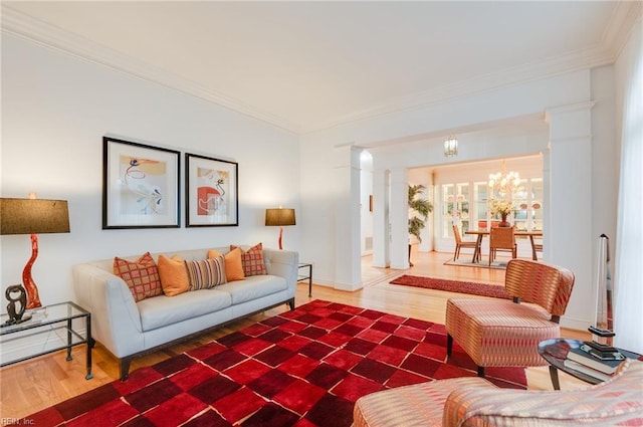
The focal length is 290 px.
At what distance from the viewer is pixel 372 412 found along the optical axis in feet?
3.72

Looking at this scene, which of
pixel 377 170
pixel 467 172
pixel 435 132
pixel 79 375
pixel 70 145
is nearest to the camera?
pixel 79 375

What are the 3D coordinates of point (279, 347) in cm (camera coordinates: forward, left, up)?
(265, 38, -123)

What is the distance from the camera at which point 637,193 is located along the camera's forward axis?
2107mm

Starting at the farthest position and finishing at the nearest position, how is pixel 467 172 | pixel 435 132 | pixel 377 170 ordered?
pixel 467 172 → pixel 377 170 → pixel 435 132

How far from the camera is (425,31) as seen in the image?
2639mm

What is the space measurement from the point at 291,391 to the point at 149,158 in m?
2.82

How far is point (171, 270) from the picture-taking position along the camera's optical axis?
2.78 m

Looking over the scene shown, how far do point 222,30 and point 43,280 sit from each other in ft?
8.99

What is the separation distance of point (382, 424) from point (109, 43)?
3747 mm

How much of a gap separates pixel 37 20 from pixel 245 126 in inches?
91.5

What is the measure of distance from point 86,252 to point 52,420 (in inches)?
59.7

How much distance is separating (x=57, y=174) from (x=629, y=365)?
12.4 ft

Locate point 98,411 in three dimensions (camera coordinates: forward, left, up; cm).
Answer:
(179, 139, -124)

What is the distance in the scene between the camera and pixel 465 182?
9578 millimetres

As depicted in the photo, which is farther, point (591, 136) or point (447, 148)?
point (447, 148)

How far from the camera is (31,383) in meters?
2.10

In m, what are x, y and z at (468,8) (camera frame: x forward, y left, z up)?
(2.35, -1.20, 1.68)

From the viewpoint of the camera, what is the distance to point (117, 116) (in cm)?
300

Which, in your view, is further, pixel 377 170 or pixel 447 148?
pixel 377 170

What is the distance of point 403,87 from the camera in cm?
376

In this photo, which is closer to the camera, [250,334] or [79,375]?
[79,375]

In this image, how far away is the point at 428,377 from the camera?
2.17 meters
